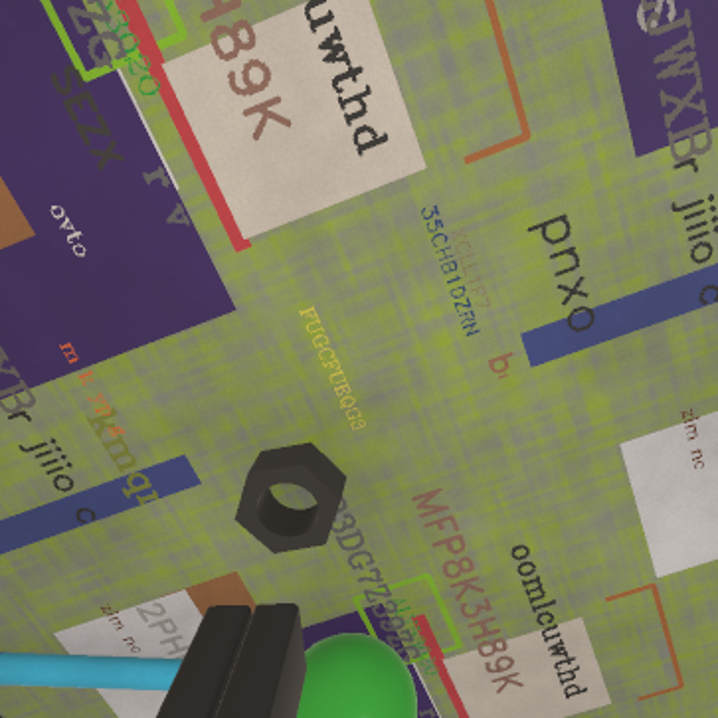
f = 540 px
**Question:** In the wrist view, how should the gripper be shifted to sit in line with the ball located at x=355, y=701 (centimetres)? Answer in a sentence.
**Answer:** Centering the claw on the ball located at x=355, y=701 means moving it 1.6 cm right and 6.3 cm down.

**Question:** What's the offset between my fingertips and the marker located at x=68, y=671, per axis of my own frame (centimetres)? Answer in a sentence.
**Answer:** My fingers reach the marker located at x=68, y=671 once I move 10.0 cm left, 8.1 cm down and 6.5 cm forward.

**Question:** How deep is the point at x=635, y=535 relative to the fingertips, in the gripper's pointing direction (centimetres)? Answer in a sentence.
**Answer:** The approach-axis offset between the TCP and the point at x=635, y=535 is 7.6 cm.

